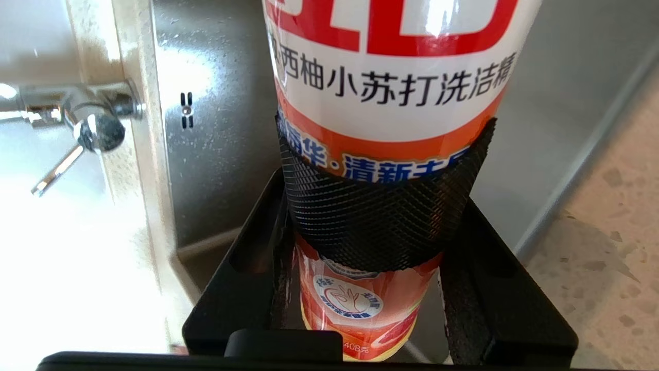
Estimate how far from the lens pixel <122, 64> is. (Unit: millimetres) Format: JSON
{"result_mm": 428}
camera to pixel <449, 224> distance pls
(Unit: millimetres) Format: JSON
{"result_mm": 87}
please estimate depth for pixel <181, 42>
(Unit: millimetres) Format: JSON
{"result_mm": 382}
